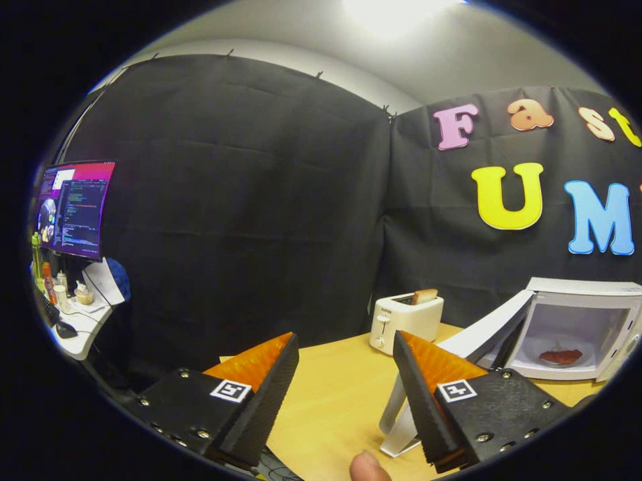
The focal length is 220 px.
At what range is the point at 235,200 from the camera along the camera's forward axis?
748mm

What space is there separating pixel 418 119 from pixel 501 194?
76.9 cm

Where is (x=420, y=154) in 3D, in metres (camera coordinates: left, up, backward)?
(-0.509, 0.534, -0.996)

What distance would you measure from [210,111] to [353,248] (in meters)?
0.949

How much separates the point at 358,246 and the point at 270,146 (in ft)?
2.106

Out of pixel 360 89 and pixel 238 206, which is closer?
pixel 238 206

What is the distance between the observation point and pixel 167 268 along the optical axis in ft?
2.061

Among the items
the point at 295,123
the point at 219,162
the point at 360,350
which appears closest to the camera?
the point at 360,350

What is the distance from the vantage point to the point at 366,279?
1.032m

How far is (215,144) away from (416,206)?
93.4 cm

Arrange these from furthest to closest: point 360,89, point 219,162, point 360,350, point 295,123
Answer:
point 360,89
point 295,123
point 219,162
point 360,350

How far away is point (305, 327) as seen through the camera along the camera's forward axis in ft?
2.931

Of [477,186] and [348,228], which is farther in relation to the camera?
[348,228]

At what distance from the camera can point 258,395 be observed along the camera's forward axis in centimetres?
6.6

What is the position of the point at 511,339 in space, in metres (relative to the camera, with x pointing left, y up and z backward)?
(-0.318, -0.193, -0.227)

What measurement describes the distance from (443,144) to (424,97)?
6.533ft

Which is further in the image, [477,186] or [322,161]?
[322,161]

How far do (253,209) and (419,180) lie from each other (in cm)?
79.0

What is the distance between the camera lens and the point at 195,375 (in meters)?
0.067

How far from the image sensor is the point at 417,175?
38.98 inches

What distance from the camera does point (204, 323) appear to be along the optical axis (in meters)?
0.689

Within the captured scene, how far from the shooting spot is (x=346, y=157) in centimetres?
99.3

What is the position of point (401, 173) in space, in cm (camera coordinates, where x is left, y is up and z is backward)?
(-42.1, 42.1, -107.1)
